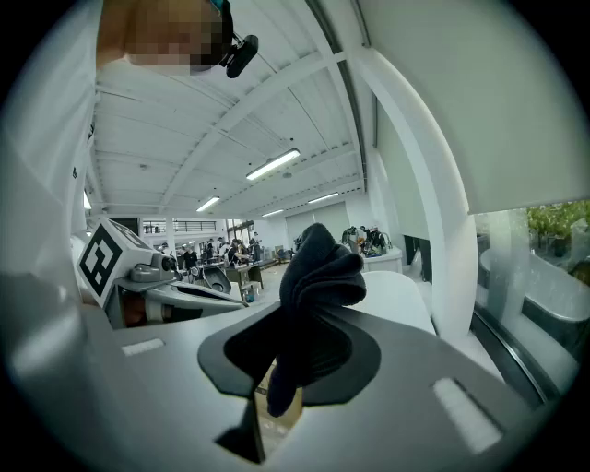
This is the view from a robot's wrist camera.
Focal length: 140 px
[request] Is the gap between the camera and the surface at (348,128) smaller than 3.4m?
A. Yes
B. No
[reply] A
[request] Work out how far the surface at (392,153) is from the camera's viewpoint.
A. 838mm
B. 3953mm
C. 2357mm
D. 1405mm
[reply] D
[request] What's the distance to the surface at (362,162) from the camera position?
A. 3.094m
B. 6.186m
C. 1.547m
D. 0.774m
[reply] A
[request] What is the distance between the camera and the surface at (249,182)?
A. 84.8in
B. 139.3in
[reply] B
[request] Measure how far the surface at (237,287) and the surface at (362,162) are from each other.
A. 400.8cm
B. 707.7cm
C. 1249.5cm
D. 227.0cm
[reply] A
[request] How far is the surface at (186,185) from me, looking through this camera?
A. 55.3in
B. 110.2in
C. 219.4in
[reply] B
